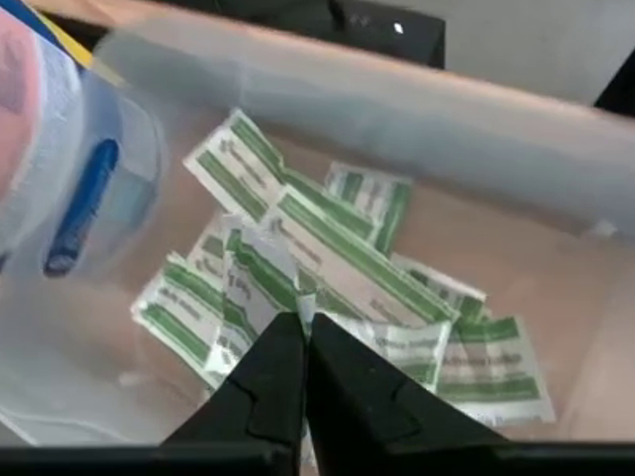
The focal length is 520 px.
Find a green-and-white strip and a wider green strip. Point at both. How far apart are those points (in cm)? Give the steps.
Green-and-white strip: at (387, 296), depth ≈ 18.0 cm
Wider green strip: at (250, 202), depth ≈ 21.4 cm
Gap in the image plane ≈ 6.0 cm
Depth gap = 21.4 - 18.0 = 3.4 cm
Straight-line distance = √(gap in the image plane² + depth gap²) = √(6.0² + 3.4²) = 6.9 cm
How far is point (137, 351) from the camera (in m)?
0.23
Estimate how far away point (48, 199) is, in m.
0.18
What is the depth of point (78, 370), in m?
0.21
